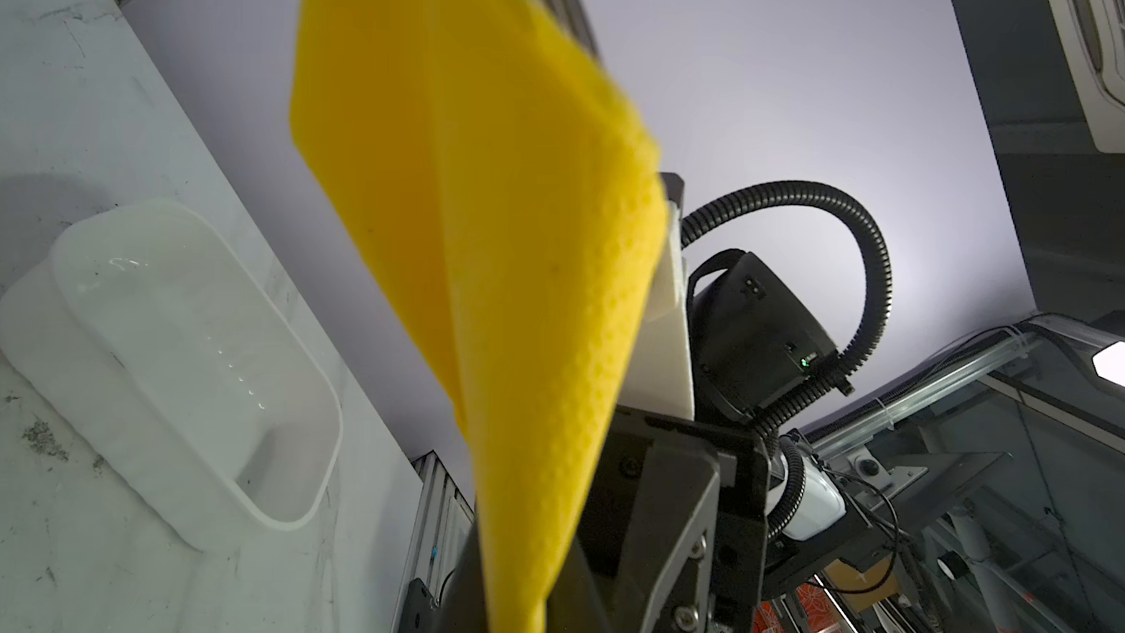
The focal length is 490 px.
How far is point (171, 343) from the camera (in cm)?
40.2
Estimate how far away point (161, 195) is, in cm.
48.0
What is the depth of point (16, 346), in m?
0.284
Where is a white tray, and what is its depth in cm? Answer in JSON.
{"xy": [168, 375], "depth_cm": 38.5}
